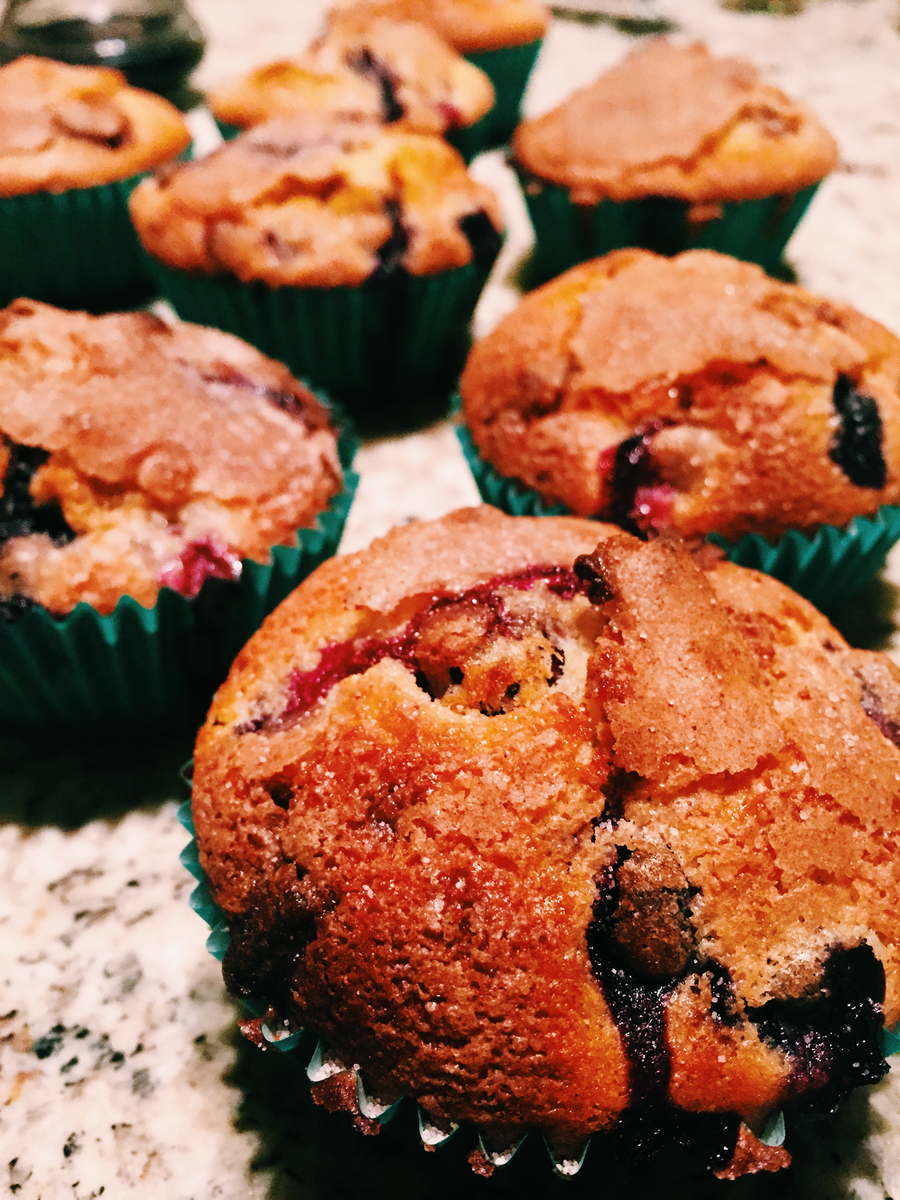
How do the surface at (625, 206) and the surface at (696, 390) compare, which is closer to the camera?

The surface at (696, 390)

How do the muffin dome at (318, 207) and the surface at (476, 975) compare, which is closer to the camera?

The surface at (476, 975)

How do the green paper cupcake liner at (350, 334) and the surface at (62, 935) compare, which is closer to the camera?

The surface at (62, 935)

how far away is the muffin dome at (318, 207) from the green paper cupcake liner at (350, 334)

~2.6 cm

